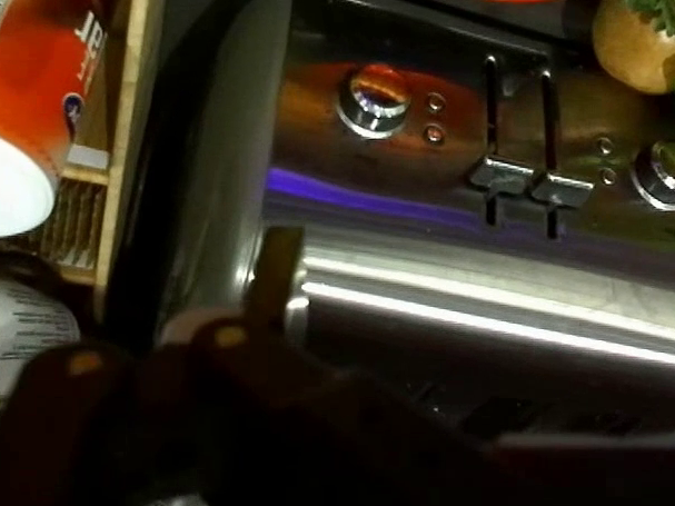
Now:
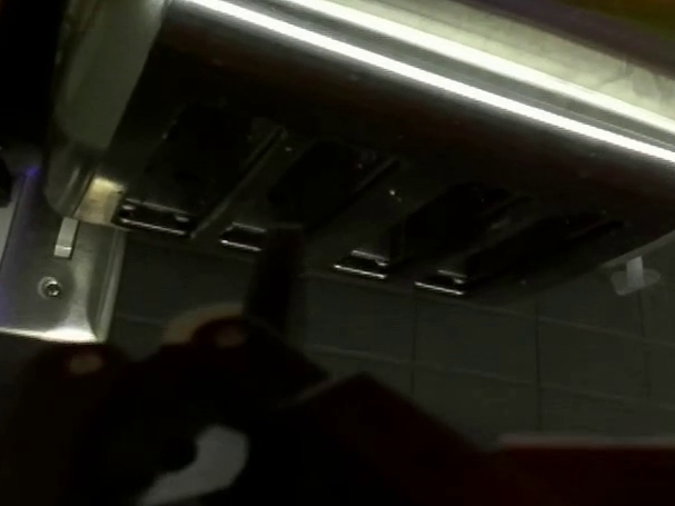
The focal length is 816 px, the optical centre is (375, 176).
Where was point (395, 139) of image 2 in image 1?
[431, 367]
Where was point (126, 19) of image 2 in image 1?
[217, 296]
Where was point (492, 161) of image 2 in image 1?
[514, 378]
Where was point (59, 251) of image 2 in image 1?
hidden
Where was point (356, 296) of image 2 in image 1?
hidden
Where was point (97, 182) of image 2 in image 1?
hidden
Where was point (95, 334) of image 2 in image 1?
out of view
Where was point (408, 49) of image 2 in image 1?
[432, 298]
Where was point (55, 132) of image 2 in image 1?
hidden
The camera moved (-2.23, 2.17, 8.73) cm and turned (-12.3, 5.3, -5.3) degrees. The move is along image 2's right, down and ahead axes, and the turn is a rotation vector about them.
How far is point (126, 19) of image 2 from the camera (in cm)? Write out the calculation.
Match in image 1: (217, 296)
Lens distortion: small
Without the rotation = (217, 296) rotated by (12.3, -5.3, 5.3) degrees = (136, 102)
Shift in y = 102 - 19 = 83 px
Pixels from centre = 102 - 176 = -74 px
Depth = (focal length * move down - pixels from centre * move ahead) / shift = (816 * 2.17 - (-74) * 8.73) / 83 = (1770.72 - (-646.02)) / 83 = 2416.74 / 83 = 29.1 cm
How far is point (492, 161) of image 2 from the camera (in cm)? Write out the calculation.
Match in image 1: (514, 378)
Lens distortion: small
Without the rotation = (514, 378) rotated by (12.3, -5.3, 5.3) degrees = (424, 206)
Shift in x = 424 - 492 = -68 px
Pixels from centre = 424 - 375 = 49 px
Depth = (focal length * move right - pixels from centre * move ahead) / shift = (816 * (-2.23) - 49 * 8.73) / (-68) = (-1819.68 - 427.77) / (-68) = -2247.45 / (-68) = 33.1 cm
